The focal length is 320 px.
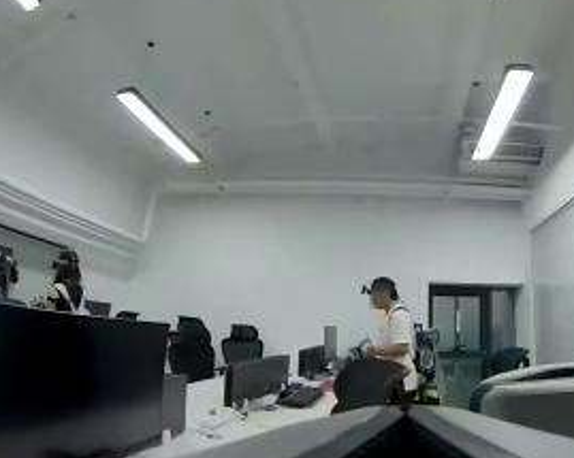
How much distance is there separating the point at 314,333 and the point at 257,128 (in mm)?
2565

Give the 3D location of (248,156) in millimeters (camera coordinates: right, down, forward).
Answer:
(-552, -1001, 4621)

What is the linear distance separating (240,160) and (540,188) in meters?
3.872

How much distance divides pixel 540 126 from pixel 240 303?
3891 mm

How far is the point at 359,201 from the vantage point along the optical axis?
3.947 meters

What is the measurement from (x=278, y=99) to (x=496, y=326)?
377.6 cm

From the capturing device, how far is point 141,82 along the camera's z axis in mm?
3486

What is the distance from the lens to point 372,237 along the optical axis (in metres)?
3.770

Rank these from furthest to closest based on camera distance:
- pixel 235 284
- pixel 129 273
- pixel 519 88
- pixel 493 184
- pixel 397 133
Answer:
pixel 129 273 → pixel 235 284 → pixel 397 133 → pixel 493 184 → pixel 519 88

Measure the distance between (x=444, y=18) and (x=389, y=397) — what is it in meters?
2.757

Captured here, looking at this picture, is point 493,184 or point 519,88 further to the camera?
point 493,184

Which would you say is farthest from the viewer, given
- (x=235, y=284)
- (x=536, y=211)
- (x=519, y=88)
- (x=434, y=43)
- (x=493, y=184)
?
(x=235, y=284)

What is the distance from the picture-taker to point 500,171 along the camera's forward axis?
3.152m

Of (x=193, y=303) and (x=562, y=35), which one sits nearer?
(x=562, y=35)

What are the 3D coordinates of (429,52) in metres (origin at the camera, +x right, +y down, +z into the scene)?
(1.176, -1.636, 2.498)

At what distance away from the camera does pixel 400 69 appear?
2.782 metres

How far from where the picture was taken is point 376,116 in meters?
3.435

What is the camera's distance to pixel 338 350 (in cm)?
353.7

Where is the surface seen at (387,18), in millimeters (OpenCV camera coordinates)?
(698, -1742, 2288)

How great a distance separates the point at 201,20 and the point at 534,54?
117.40 inches

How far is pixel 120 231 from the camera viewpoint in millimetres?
4197

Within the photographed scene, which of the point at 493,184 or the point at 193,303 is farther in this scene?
the point at 193,303

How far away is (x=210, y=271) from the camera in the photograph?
4.324 meters
